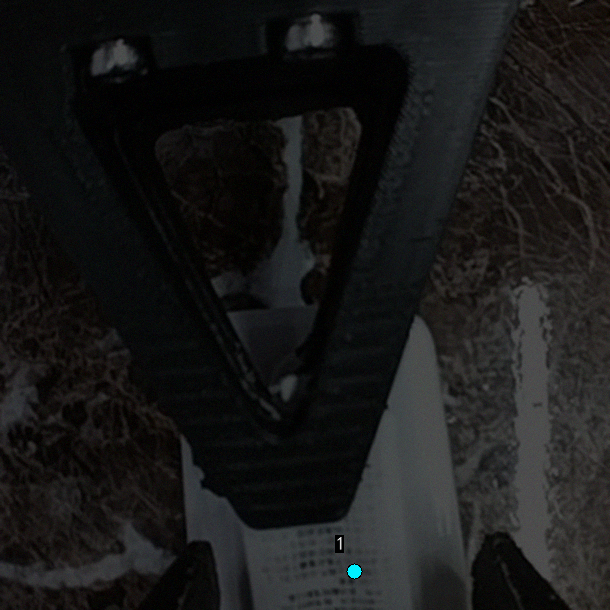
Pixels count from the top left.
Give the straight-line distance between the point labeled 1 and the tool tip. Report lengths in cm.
about 1.0 cm
